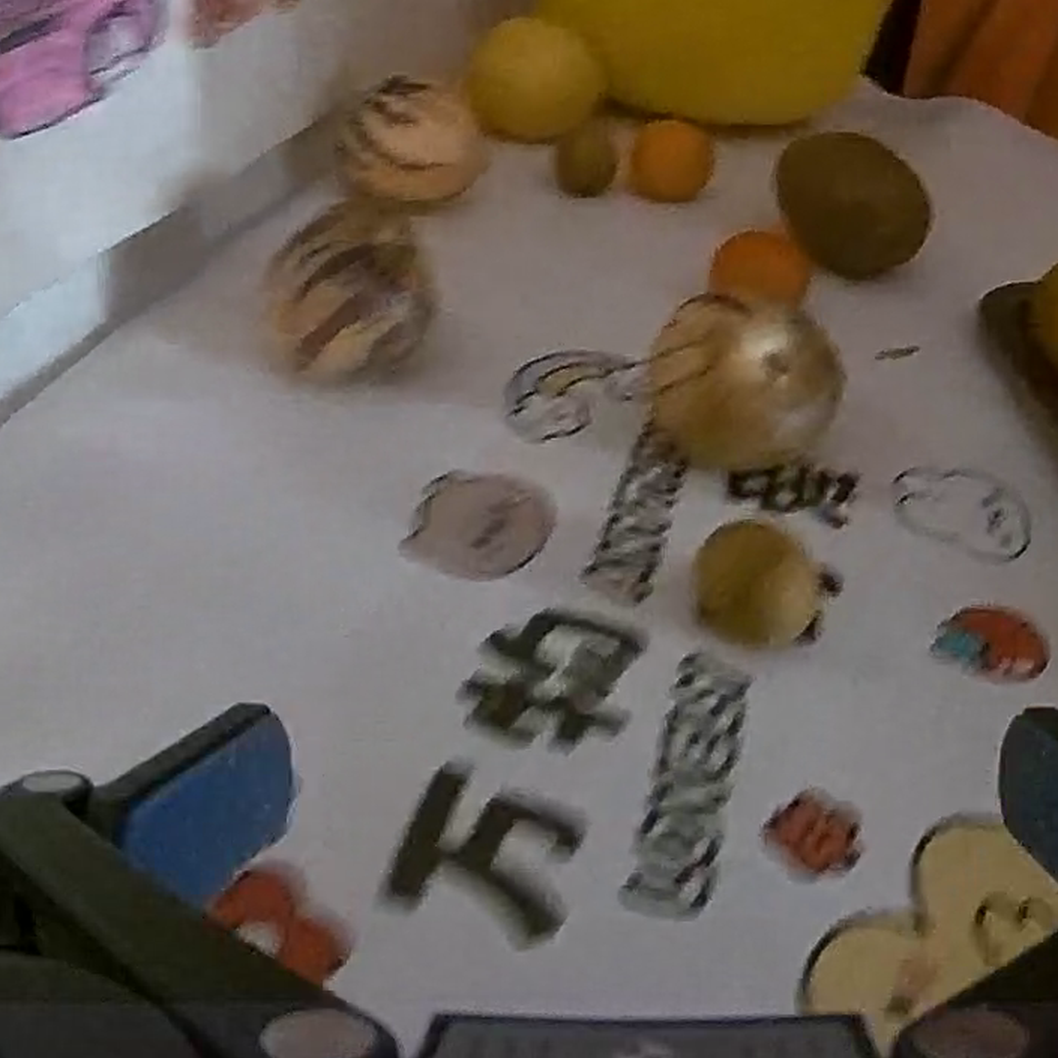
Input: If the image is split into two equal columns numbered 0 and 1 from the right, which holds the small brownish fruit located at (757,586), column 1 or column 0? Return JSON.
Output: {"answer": "column 0"}
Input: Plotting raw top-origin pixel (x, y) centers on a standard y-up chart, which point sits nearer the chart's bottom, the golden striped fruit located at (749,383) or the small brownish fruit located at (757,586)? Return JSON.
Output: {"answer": "the golden striped fruit"}
